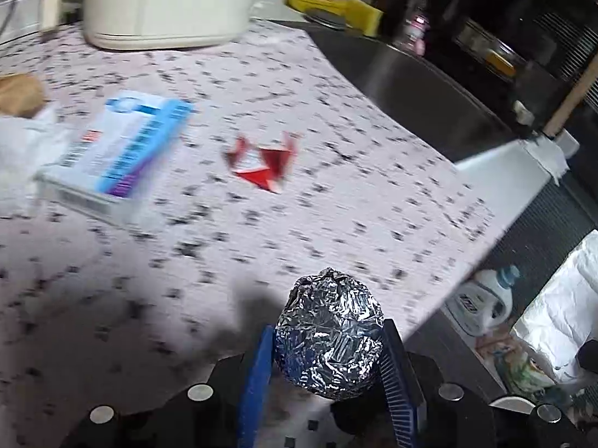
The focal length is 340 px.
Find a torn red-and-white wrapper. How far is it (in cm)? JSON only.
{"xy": [264, 166], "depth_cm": 23.8}
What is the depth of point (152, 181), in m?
0.20
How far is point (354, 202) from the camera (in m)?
0.25
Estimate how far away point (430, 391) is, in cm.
7.9
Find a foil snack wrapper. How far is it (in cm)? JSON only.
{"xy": [328, 330], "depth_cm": 10.7}
